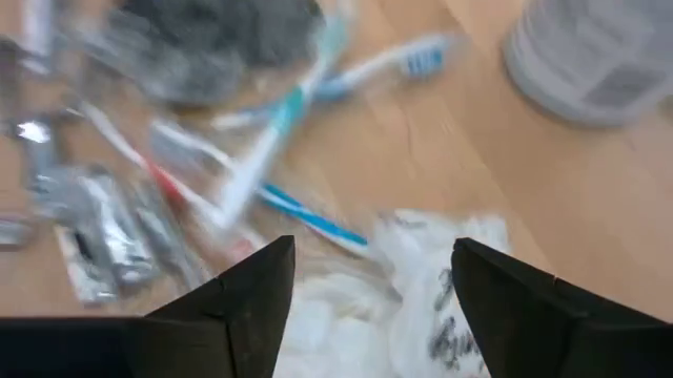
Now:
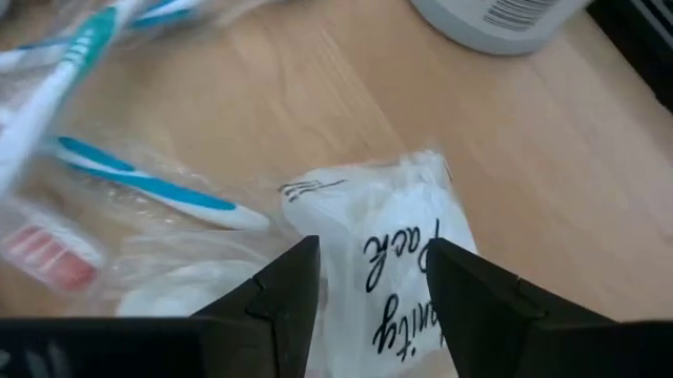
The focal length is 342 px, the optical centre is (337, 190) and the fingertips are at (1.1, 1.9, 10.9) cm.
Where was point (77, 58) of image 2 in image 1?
[278, 124]
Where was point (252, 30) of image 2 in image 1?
[388, 104]
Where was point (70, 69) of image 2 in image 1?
[275, 132]
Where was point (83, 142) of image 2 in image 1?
[273, 184]
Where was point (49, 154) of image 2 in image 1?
[258, 193]
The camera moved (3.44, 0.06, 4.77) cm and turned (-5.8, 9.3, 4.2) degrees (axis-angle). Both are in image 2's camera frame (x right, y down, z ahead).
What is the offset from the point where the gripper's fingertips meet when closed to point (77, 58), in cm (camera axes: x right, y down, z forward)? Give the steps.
In image 1: (278, 124)
Lens distortion: small
Corrected for the turn = (278, 124) rotated by (5.8, -9.3, -4.2) degrees = (210, 90)
Disparity in x = 210 − 77 = 133 px
Pixels from centre = 210 − 337 = -127 px
Depth = (focal length × move right − pixels from centre × move ahead) ÷ disparity = (342 × 3.44 − (-127) × 4.77) ÷ 133 = (1176.48 − (-605.79)) ÷ 133 = 1782.27 ÷ 133 = 13.4 cm
Right of the camera ≈ -10.3 cm
Down from the camera ≈ -5.3 cm
From the fingertips = (right, down, depth) − fingertips = (-10.3, -5.3, 13.4) − (1.1, 1.9, 10.9) = (-11.4, -7.2, 2.5) cm
Between the fingers? no
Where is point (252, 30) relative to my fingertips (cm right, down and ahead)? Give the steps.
In image 1: (388, 104)
Lens distortion: small
Corrected for the turn = (388, 104) rotated by (5.8, -9.3, -4.2) degrees = (325, 66)
Disparity in x = 325 − 252 = 73 px
Pixels from centre = 325 − 337 = -12 px
Depth = (focal length × move right − pixels from centre × move ahead) ÷ disparity = (342 × 3.44 − (-12) × 4.77) ÷ 73 = (1176.48 − (-57.24)) ÷ 73 = 1233.72 ÷ 73 = 16.9 cm
Right of the camera = (x − centre x) × depth ÷ focal length = (252 − 337) × 16.9 ÷ 342 = -4.2 cm
Down from the camera = (y − centre y) × depth ÷ focal length = (30 − 190) × 16.9 ÷ 342 = -7.9 cm
From the fingertips = (right, down, depth) − fingertips = (-4.2, -7.9, 16.9) − (1.1, 1.9, 10.9) = (-5.3, -9.8, 6.0) cm
Between the fingers? no
